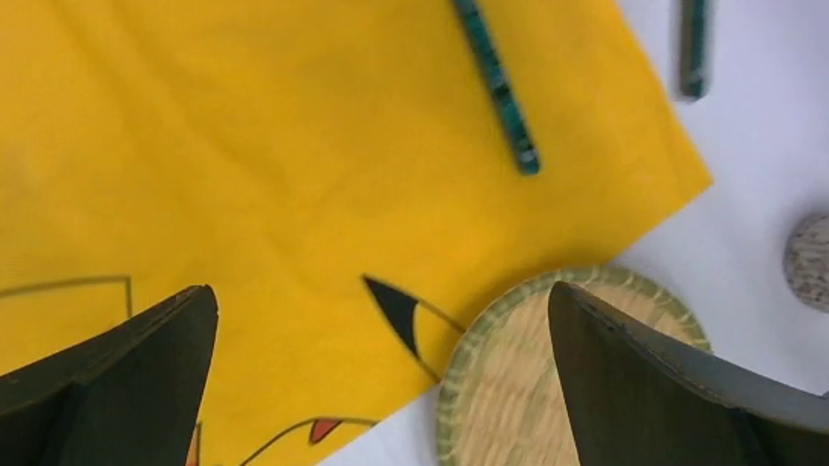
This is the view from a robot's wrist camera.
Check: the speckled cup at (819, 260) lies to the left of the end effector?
nope
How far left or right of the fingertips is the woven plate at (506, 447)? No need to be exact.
My estimate is 7 cm to the right.
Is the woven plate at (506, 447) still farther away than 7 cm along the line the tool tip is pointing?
nope
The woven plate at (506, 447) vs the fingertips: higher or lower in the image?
In the image, the woven plate at (506, 447) appears lower than the fingertips.
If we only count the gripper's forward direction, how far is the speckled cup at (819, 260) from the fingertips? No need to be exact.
13 cm ahead.
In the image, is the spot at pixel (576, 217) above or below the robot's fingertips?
The spot at pixel (576, 217) appears above the robot's fingertips in the image.
